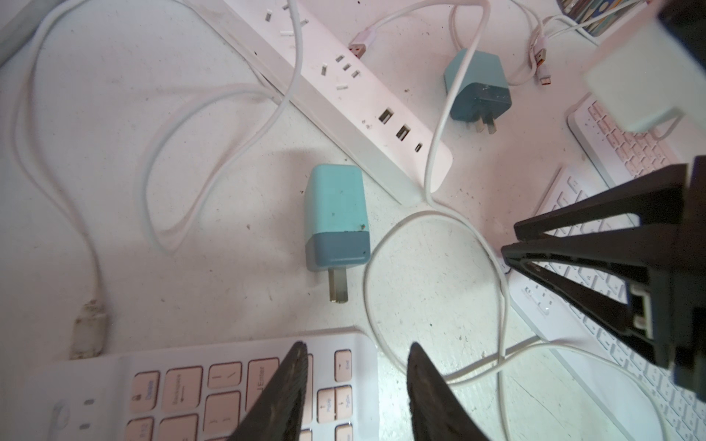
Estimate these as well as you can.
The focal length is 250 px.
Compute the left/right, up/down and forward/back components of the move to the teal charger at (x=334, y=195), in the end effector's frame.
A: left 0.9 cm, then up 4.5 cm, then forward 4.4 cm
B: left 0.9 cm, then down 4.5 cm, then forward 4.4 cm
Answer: A
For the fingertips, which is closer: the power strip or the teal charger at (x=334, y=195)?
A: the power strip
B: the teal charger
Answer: B
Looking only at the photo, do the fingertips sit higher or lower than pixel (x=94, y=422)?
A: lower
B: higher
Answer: B
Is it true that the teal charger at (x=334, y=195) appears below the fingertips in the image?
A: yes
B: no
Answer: B
